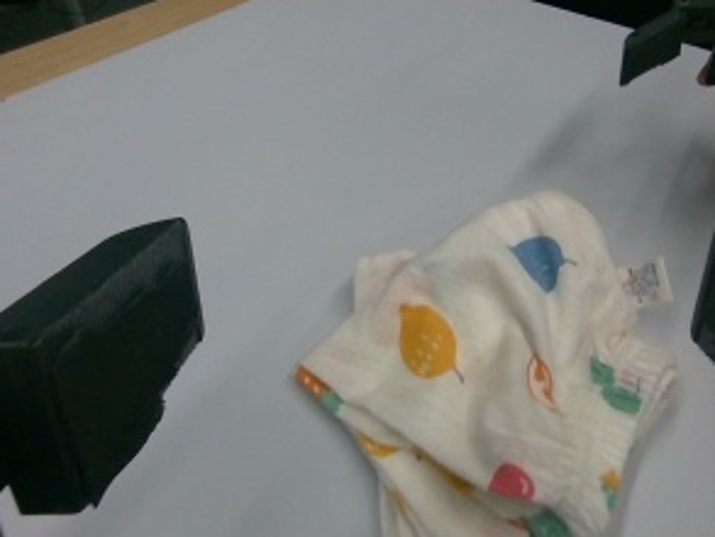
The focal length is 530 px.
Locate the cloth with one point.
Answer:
(491, 357)

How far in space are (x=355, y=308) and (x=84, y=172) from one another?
0.19 metres

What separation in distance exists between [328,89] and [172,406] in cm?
25.6

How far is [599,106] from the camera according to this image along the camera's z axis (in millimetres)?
378

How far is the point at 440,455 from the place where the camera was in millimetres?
173

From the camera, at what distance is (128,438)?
0.07m

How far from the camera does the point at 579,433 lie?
0.18 metres

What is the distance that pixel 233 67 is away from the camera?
15.85 inches

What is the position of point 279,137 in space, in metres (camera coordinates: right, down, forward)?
(-0.049, -0.083, 0.340)

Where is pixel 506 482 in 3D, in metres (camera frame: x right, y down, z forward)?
(0.046, 0.066, 0.160)

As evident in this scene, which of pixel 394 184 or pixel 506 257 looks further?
pixel 394 184

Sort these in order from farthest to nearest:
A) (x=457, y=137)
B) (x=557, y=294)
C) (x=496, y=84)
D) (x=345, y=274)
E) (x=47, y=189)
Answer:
(x=496, y=84) → (x=457, y=137) → (x=47, y=189) → (x=345, y=274) → (x=557, y=294)

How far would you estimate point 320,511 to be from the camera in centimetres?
18.4

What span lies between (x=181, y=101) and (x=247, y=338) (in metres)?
0.21

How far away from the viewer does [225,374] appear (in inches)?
8.72

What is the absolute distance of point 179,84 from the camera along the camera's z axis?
0.38 meters

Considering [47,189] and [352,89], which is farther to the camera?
[352,89]

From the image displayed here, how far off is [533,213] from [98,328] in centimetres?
20.1
